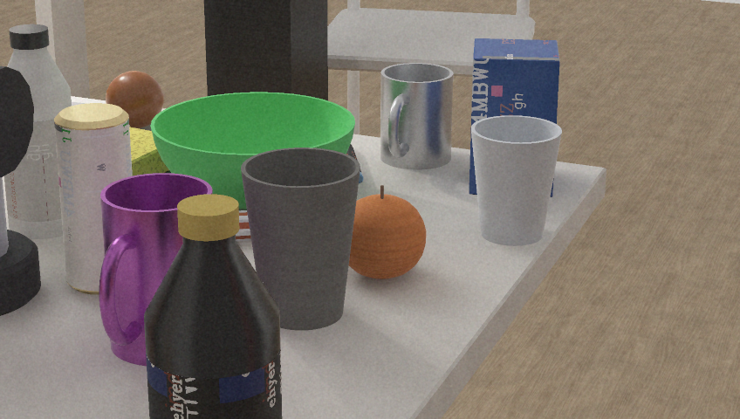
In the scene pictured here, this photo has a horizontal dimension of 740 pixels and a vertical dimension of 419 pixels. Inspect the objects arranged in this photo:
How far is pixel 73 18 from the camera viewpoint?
2.465 m

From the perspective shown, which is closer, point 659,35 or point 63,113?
point 63,113

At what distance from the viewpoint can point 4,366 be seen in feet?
3.175

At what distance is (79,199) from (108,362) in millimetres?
134

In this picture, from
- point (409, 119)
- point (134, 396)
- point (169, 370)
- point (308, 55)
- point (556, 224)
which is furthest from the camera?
point (308, 55)

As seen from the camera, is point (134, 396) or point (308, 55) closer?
point (134, 396)

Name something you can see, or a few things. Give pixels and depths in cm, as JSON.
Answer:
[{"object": "bowl", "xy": [244, 133], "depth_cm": 132.8}, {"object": "bottle", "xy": [212, 325], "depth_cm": 70.3}]

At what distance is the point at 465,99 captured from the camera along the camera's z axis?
4.206m

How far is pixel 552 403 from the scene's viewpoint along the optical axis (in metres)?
2.523

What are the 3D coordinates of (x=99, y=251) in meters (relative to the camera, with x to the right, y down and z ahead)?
(-0.196, 0.031, 1.057)

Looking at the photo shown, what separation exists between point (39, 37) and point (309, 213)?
0.299 meters

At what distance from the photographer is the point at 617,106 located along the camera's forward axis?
13.587 ft

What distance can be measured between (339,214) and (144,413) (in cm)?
19.0

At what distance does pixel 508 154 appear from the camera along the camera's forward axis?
3.699ft

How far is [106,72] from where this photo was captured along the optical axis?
4443 millimetres

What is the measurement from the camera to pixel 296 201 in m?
0.972

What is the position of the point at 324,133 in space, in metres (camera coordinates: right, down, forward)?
(-0.041, -0.069, 1.305)

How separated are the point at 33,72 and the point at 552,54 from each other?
433 millimetres
